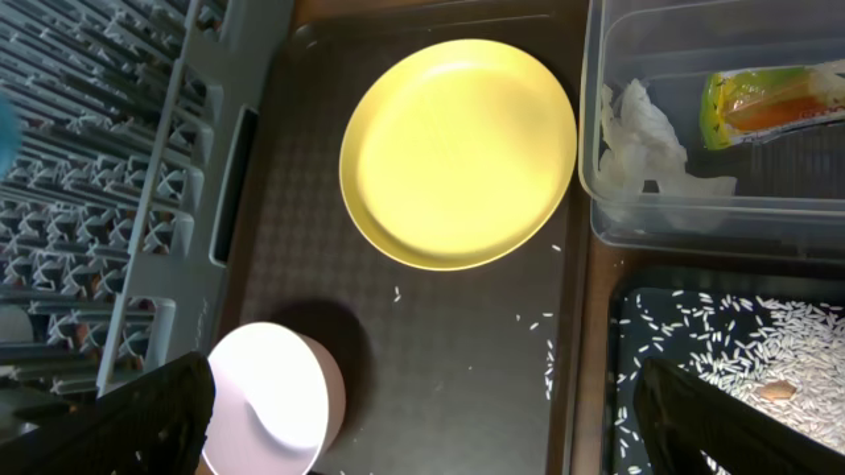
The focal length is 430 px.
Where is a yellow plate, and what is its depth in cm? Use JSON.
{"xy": [458, 149], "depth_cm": 34.2}
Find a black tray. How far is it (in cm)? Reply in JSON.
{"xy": [650, 284], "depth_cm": 27.7}
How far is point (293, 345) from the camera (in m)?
0.326
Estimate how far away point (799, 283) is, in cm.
24.7
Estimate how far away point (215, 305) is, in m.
0.378
